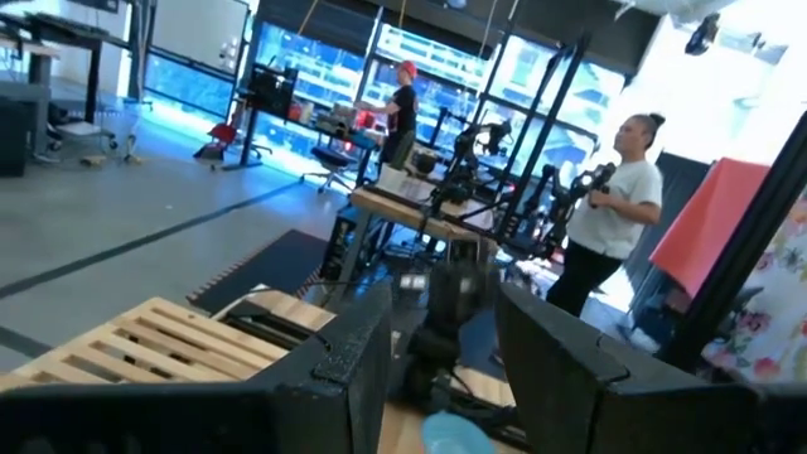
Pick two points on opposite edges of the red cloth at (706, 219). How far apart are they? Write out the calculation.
Physical span ~ 106.9 cm
Edge pixels: (672, 276), (741, 161)
Span in the image = sqrt((741 - 672)**2 + (276 - 161)**2) = 134 px
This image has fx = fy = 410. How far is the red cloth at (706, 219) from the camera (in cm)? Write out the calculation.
Depth = focal length * physical span / span in the image = 410 * 106.9 / 134 = 327.1 cm
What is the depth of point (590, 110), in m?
4.768
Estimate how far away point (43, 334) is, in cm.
161.4
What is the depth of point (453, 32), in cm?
456.1
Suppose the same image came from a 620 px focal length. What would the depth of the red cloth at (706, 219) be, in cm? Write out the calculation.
Depth = focal length * physical span / span in the image = 620 * 106.9 / 134 = 494.6 cm
